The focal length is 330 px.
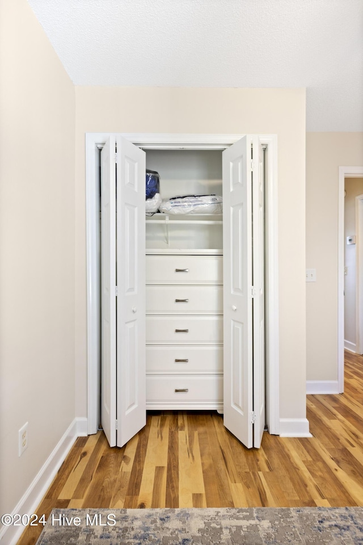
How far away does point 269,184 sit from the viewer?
2.39m

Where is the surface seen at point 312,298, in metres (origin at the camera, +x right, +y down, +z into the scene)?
(1.30, 0.26, 3.29)

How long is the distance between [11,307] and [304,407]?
6.77 ft

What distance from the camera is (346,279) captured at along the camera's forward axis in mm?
5074

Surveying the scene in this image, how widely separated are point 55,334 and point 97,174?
3.92 ft

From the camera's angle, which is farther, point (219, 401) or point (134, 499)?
point (219, 401)

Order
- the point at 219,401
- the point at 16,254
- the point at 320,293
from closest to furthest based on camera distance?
the point at 16,254 < the point at 219,401 < the point at 320,293

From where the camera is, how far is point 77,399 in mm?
2383

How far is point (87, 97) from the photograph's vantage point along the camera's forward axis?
2.39m

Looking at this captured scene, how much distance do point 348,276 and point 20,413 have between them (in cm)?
480

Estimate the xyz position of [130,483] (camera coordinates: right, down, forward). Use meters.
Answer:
(-0.28, 1.16, 1.82)

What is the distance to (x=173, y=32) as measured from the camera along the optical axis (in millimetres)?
1827

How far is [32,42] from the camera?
1.68 meters

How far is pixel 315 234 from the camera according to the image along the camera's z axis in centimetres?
330

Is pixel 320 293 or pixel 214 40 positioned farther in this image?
pixel 320 293

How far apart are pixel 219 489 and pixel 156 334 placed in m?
1.20

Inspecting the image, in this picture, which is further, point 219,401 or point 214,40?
point 219,401

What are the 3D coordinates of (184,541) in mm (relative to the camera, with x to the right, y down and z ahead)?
(11, 1162, 1437)

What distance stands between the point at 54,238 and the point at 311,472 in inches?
80.3

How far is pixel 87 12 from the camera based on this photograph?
66.4 inches

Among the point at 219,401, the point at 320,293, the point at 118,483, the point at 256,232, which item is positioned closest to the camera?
the point at 118,483

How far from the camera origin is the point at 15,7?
1.50m

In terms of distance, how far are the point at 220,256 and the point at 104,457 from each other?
1.63m
